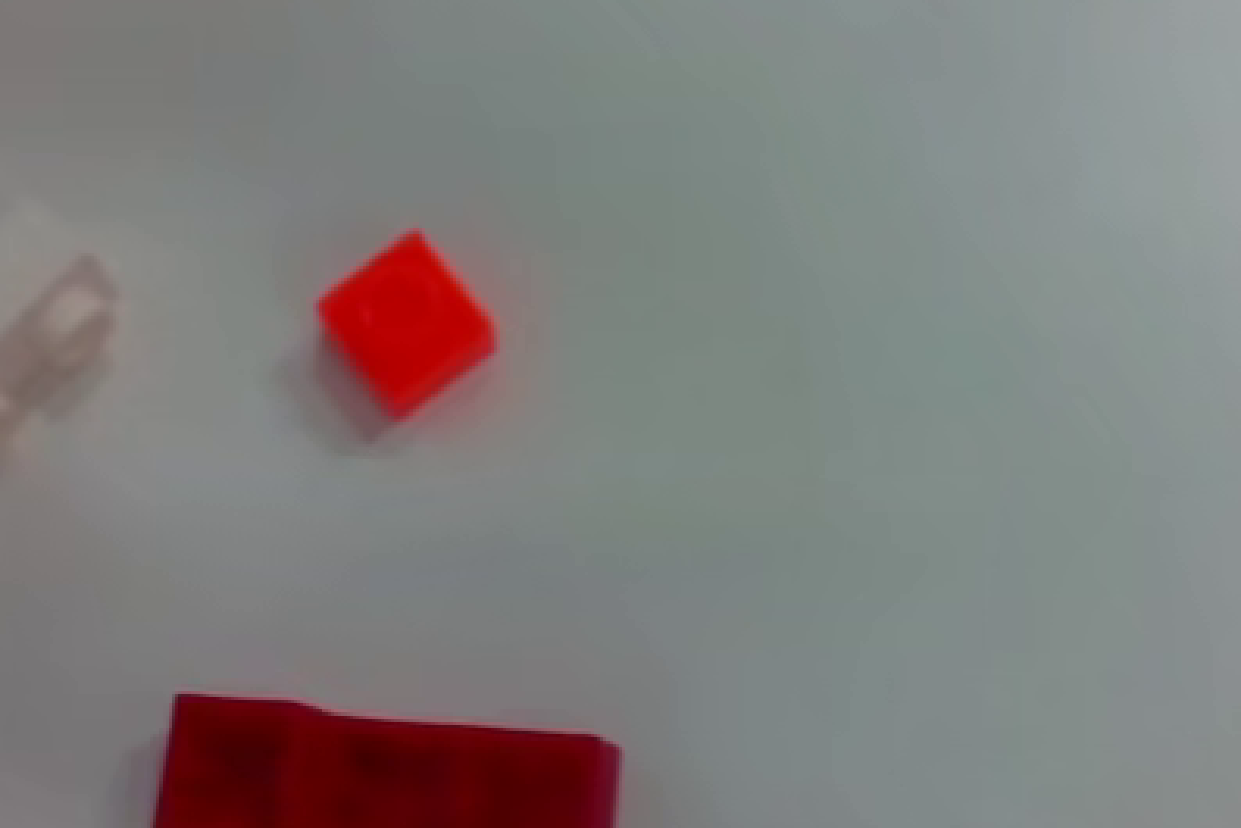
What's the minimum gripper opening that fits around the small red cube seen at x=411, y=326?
Just about 1.6 centimeters.
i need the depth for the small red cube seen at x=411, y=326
It's roughly 22.2 centimeters from the lens.
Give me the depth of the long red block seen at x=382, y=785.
The depth is 20.8 centimeters.
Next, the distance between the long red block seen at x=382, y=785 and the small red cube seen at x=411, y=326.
5.3 centimeters
